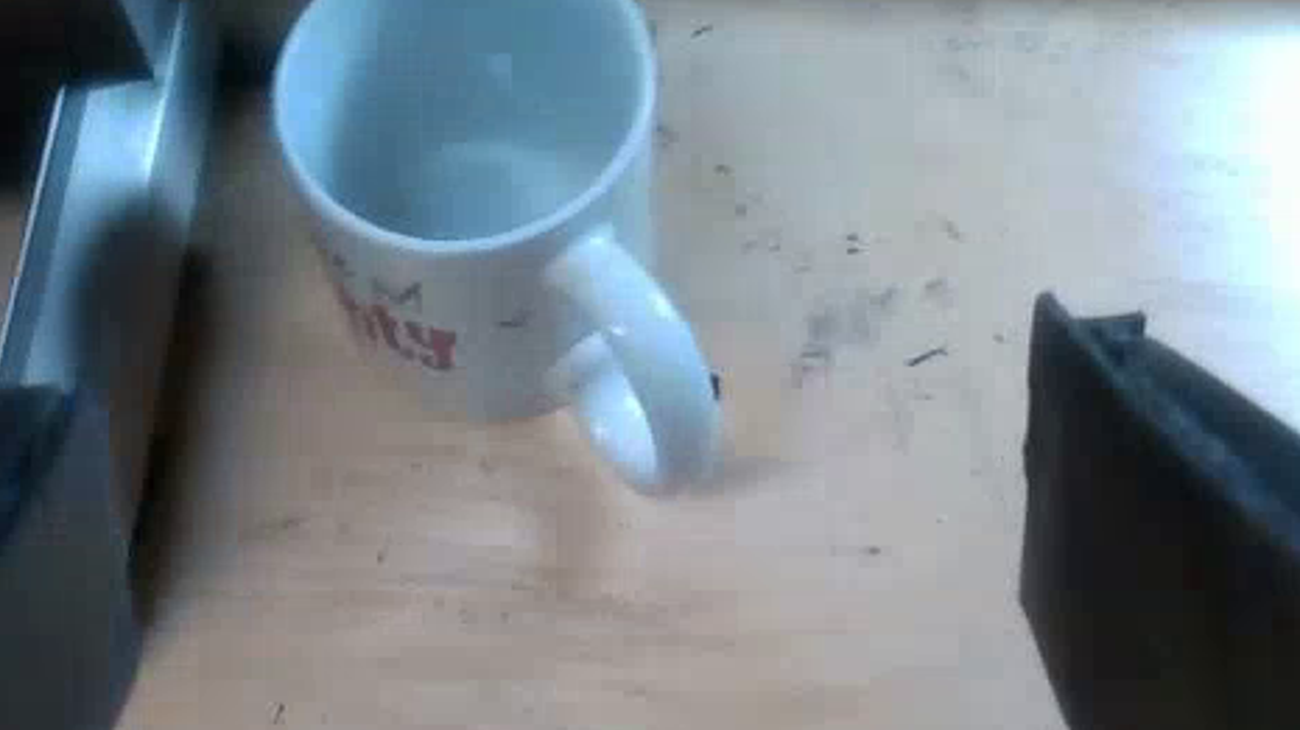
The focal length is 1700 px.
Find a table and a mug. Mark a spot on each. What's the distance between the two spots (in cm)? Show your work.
Table: pixel (960, 239), depth ≈ 43.3 cm
Mug: pixel (457, 155), depth ≈ 42.8 cm
Gap across the image ≈ 12.9 cm
Depth gap = 43.3 - 42.8 = 0.5 cm
Total distance = √(gap across the image² + depth gap²) = √(12.9² + 0.5²) = 12.9 cm
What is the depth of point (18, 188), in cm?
39.2
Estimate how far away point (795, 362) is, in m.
0.419
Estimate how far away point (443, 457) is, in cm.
41.3
